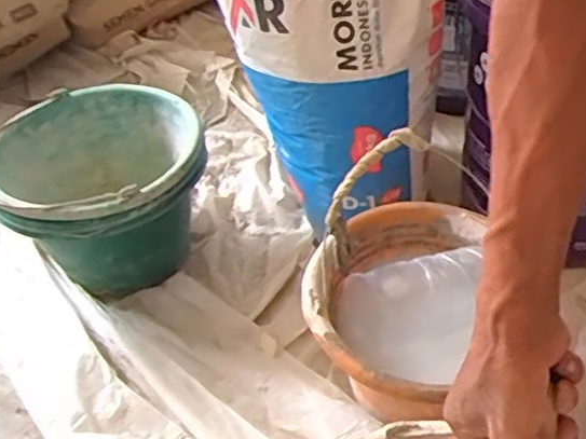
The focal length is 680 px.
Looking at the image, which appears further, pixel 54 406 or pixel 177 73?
pixel 177 73

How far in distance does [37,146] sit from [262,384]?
1.397ft

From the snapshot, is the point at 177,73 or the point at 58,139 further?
the point at 177,73

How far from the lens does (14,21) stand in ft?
4.08

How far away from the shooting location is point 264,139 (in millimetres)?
1172

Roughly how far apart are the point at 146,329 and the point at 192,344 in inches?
2.48

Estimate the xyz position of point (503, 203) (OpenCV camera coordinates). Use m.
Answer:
(0.114, -0.009, 0.363)

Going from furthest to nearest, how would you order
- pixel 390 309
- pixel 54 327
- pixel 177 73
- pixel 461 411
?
pixel 177 73
pixel 54 327
pixel 390 309
pixel 461 411

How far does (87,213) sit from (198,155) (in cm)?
15.0

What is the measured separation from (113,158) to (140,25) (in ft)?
1.91

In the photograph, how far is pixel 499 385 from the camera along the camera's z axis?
0.39 metres

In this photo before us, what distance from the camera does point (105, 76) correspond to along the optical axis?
139.7 cm

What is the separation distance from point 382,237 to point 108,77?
0.84 metres

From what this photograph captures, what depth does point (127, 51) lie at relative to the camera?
1.38 m

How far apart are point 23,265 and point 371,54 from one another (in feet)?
1.91

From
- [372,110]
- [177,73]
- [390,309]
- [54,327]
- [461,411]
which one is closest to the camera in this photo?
[461,411]

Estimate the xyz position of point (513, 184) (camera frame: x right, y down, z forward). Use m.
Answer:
(0.118, -0.018, 0.358)

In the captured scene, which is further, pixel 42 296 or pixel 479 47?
pixel 42 296

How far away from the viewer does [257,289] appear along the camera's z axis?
914 millimetres

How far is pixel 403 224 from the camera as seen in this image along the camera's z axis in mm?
780

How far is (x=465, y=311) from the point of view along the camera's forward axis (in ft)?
2.31

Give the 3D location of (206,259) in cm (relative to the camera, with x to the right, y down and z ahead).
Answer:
(-12.1, 5.6, 96.6)

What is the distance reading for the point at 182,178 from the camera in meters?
0.82
